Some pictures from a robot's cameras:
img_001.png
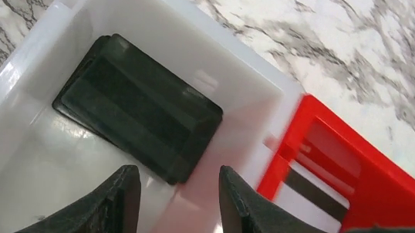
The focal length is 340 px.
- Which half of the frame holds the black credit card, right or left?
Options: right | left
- left
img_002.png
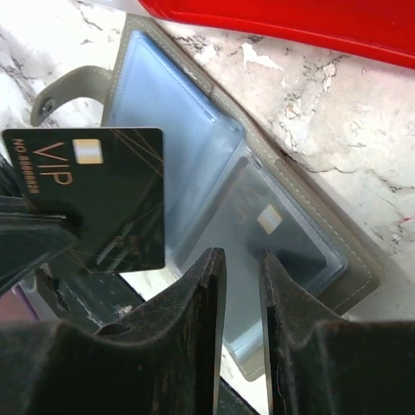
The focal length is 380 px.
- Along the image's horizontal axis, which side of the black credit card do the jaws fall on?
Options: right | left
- right
